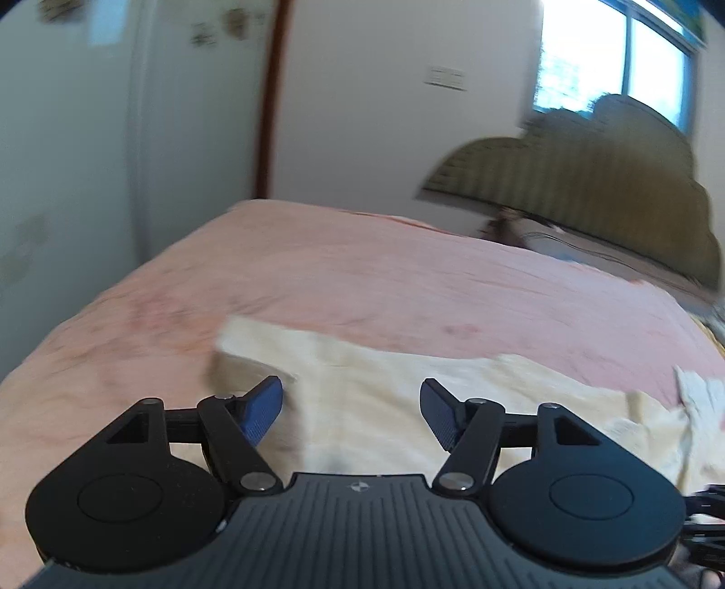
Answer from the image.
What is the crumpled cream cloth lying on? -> The cream cloth is lying on a pink bedspread.
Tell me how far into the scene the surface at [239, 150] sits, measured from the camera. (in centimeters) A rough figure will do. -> Close to 131 cm.
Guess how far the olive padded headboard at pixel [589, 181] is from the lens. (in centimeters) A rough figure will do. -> Close to 128 cm.
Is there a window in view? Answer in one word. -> Yes
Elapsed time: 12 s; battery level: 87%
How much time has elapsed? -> The elapsed time is 12 s.
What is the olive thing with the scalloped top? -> It is a padded headboard.
